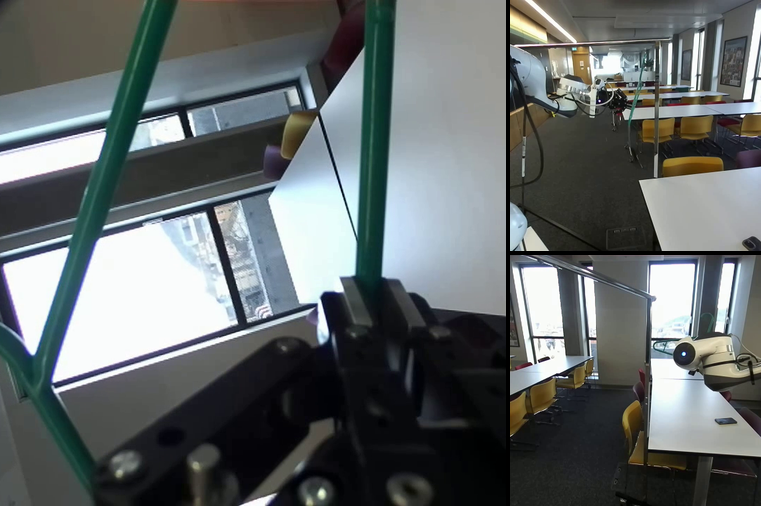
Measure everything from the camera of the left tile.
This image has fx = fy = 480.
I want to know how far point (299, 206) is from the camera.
Its depth is about 2497 mm.
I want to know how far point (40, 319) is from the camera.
Its depth is about 3491 mm.
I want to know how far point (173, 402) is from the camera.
Its depth is about 3313 mm.
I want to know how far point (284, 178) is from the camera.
Its depth is about 2631 mm.
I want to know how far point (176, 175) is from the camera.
Its depth is about 3370 mm.
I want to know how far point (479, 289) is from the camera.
Its depth is about 1092 mm.
